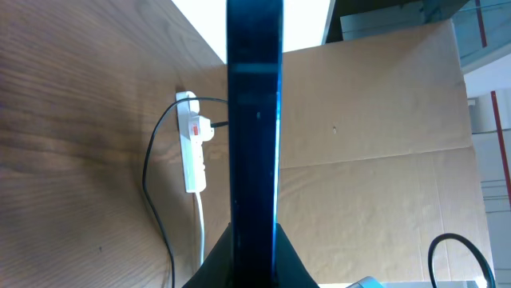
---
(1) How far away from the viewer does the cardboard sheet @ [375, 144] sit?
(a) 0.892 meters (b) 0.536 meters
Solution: (a)
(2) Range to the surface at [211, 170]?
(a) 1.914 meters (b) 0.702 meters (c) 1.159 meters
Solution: (b)
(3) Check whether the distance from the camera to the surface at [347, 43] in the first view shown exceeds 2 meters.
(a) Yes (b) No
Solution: (b)
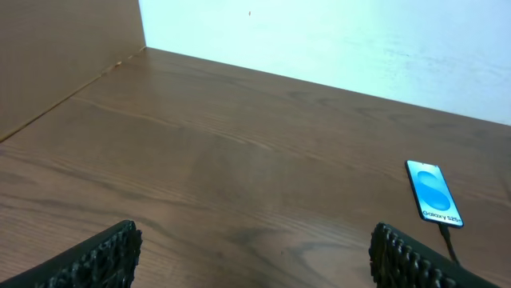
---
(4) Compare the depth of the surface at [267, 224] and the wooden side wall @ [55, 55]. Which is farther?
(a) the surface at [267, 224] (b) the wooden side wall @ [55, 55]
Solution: (b)
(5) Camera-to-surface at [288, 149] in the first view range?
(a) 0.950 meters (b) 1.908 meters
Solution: (a)
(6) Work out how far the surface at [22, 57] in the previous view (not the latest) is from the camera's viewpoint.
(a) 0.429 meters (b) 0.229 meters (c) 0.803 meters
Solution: (b)
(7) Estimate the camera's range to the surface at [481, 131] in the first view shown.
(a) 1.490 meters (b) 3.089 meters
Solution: (b)
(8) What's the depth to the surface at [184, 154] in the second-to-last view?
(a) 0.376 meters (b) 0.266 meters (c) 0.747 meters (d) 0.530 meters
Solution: (d)
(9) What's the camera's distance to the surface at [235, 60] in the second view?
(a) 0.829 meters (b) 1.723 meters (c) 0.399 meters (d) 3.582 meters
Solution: (a)
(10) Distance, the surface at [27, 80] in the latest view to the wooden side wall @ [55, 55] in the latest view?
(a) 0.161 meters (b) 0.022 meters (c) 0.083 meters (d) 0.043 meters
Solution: (c)
